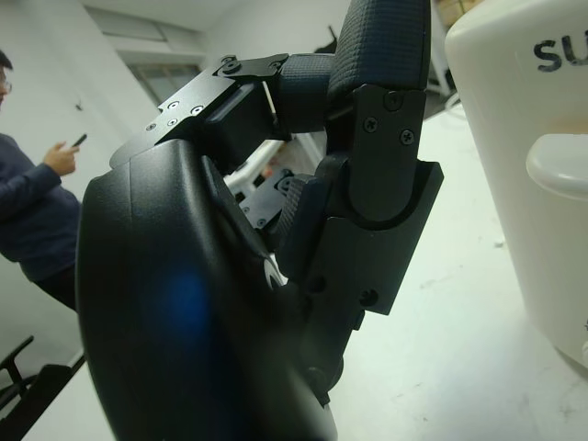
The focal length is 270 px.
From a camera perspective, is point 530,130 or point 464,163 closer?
point 530,130

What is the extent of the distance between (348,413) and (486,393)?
74 millimetres

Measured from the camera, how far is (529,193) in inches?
3.41

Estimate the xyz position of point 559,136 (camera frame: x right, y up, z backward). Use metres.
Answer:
(0.064, 0.018, -0.062)

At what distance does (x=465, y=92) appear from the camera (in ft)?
0.29

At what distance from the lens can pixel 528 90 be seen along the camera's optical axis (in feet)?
0.22

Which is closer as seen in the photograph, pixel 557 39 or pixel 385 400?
pixel 557 39

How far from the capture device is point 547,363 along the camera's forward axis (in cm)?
12.4

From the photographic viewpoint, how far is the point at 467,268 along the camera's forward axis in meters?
0.19

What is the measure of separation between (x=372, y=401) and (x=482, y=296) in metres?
0.09

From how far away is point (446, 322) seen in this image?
168 mm

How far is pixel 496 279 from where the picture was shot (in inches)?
6.71

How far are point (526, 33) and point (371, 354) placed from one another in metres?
0.18

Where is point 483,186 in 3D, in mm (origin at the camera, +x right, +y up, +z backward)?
(175, 24, -242)

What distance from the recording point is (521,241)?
4.11 inches

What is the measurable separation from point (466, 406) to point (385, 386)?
0.04m

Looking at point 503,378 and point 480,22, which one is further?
point 503,378

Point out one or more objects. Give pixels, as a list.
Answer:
- person [37, 211]
